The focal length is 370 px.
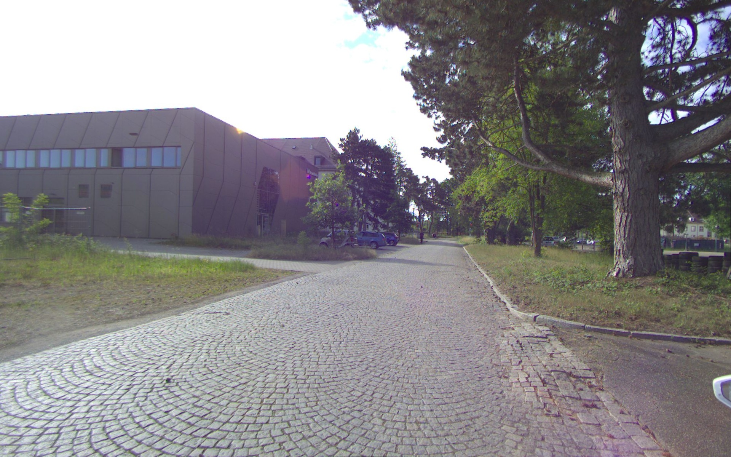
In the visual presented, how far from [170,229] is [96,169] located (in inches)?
480

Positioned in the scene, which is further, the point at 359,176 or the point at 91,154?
the point at 359,176

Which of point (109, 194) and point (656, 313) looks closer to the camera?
point (656, 313)

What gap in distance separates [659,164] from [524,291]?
438 cm

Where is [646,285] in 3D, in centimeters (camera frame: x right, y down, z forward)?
(586, 109, 790)

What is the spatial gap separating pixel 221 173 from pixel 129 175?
270 inches

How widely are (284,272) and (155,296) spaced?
483 centimetres

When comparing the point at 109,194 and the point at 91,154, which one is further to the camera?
the point at 91,154

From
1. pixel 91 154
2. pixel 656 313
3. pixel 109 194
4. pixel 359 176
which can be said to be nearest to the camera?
pixel 656 313

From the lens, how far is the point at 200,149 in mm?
29982

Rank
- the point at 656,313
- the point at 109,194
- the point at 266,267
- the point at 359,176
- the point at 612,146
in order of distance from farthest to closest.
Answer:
the point at 359,176
the point at 109,194
the point at 266,267
the point at 612,146
the point at 656,313

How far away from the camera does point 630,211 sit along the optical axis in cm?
891

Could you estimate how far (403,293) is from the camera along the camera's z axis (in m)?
8.84

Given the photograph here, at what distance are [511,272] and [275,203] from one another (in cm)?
3460

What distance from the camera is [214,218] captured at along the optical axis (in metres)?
32.0

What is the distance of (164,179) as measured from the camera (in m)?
29.5

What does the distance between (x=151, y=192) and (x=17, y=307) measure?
26.8 meters

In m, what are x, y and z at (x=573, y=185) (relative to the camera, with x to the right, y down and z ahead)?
(12.75, -2.71, 23.24)

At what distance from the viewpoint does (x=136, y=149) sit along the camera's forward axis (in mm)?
33559

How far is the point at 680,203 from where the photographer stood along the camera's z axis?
47.6 ft

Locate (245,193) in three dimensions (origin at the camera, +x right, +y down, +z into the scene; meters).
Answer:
(-12.02, -3.54, 36.73)

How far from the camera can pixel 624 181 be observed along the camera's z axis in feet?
29.6

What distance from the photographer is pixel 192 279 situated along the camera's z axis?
9931mm
